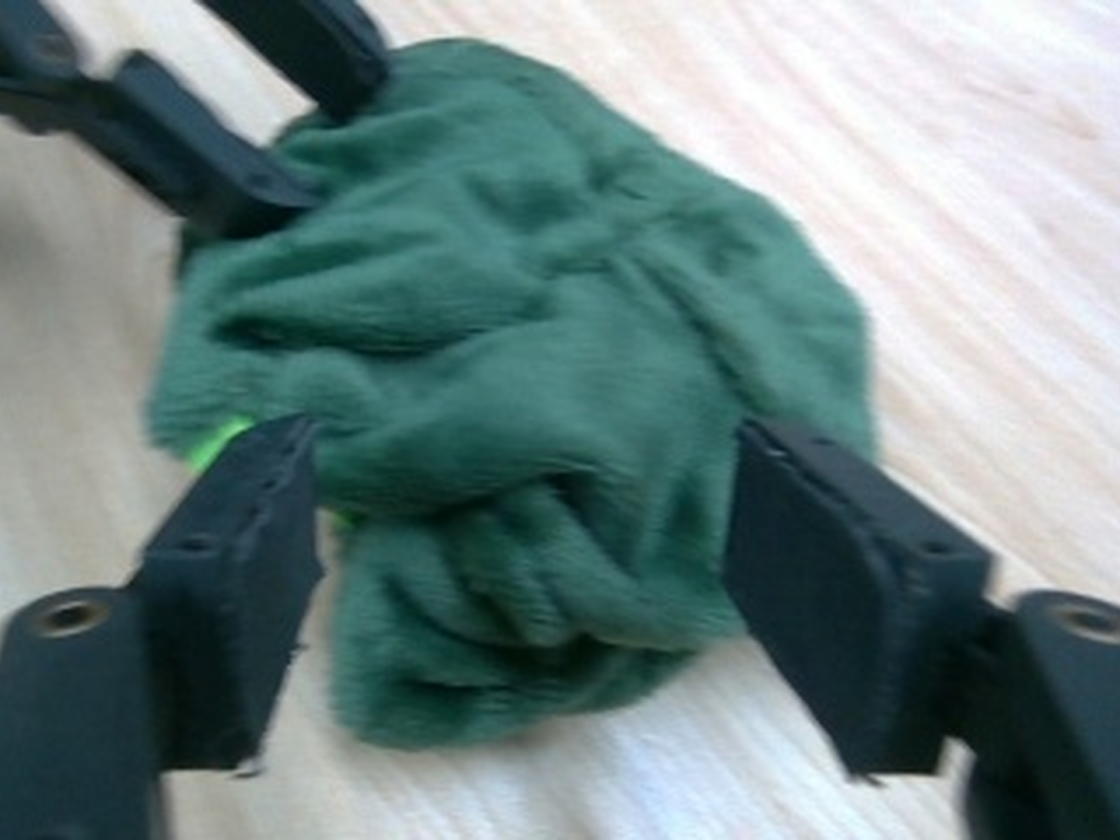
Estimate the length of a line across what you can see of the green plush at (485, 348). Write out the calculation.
Physical size ≈ 12.6 cm
Opposite edges: (330, 122), (695, 653)
Apparent size = √((695 − 330)² + (653 − 122)²) = 644 px
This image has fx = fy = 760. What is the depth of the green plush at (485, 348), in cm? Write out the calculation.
Distance = focal length × physical size / apparent size = 760 × 12.6 / 644 = 14.9 cm
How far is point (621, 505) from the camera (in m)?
0.122
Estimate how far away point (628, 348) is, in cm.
13.2
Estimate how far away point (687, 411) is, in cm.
13.3
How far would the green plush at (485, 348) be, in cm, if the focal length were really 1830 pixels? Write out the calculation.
Distance = focal length × physical size / apparent size = 1830 × 12.6 / 644 = 35.8 cm
